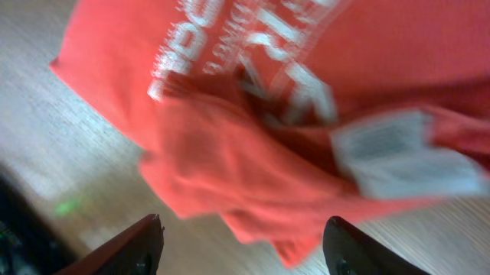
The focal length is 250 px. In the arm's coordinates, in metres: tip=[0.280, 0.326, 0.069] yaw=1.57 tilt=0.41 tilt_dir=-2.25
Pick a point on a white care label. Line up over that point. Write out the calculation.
White care label: pixel (431, 172)
Spot straight below the gripper: (271, 183)
Gap right in the image ≈ 0.081 m
Gap up in the image ≈ 0.011 m
Image right, in the arm's axes = (cos(yaw), sin(yaw)) = (cos(1.57), sin(1.57)) = (0.001, 1.000)
Image up, in the arm's axes = (-sin(yaw), cos(yaw)) = (-1.000, 0.001)
Move = gap right × image right + gap up × image up = 0.081 × (0.001, 1.000) + 0.011 × (-1.000, 0.001) = (-0.011, 0.081) m
New position = tip + move = (0.280, 0.326) + (-0.011, 0.081) = (0.269, 0.407) m
Distance to move = √((-0.011)² + 0.081²) = 0.082 m
Already lined up (within 0.02 m)? 0.082 ≥ 0.02, so no
